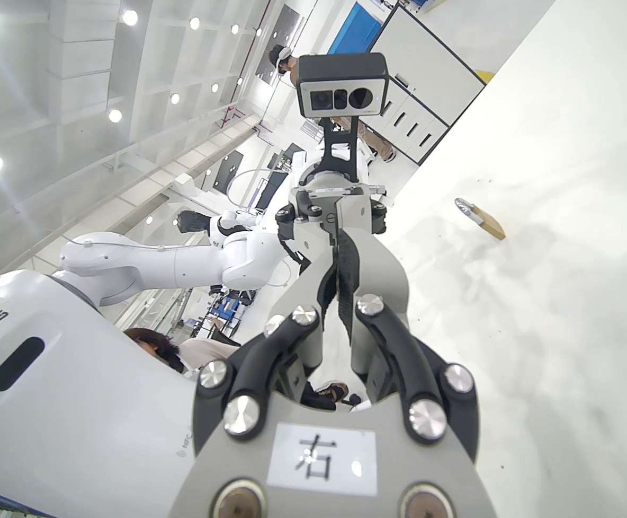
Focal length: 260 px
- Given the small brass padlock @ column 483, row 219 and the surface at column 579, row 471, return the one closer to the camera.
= surface at column 579, row 471
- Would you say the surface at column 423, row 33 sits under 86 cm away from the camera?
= No
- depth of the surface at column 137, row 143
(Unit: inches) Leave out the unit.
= 161.1
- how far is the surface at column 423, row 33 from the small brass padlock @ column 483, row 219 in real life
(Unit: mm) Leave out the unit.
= 1877
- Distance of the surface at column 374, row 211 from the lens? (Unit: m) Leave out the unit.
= 0.201
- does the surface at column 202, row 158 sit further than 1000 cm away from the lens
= No
